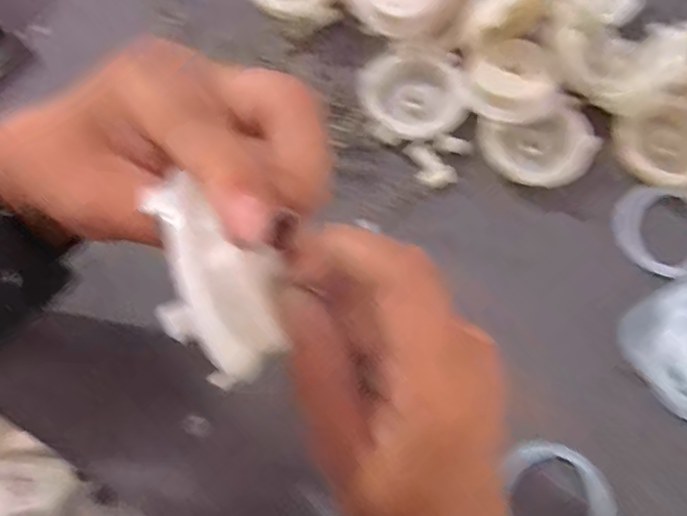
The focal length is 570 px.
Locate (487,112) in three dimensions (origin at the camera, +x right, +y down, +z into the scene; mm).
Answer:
(85, -84, 337)

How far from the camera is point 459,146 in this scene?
0.340 metres

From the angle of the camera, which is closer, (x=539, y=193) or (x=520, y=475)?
(x=520, y=475)

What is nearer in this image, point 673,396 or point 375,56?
point 673,396

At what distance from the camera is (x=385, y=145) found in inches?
13.37

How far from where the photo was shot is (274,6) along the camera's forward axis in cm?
35.1

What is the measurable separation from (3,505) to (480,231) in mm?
376

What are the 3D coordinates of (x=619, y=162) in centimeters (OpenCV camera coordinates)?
(16.1, -5.5, 33.2)

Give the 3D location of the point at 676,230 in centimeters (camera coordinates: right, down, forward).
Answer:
(19.1, -1.5, 32.4)

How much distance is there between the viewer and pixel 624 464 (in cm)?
30.3

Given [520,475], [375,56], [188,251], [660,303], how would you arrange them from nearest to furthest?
[188,251]
[520,475]
[660,303]
[375,56]

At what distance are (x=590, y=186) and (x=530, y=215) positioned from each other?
0.037m

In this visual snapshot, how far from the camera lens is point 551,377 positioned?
1.085 ft

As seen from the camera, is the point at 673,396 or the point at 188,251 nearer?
the point at 188,251

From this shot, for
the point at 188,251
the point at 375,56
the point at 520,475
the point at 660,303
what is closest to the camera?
the point at 188,251

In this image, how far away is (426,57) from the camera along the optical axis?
35.2cm

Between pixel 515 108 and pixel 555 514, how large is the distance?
0.222m

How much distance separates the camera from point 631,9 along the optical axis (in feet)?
1.201

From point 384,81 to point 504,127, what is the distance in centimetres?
7.6

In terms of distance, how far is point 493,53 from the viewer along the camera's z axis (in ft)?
1.133

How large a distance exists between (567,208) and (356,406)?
0.230m

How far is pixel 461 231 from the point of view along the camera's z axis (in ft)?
1.096

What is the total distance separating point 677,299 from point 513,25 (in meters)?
0.188
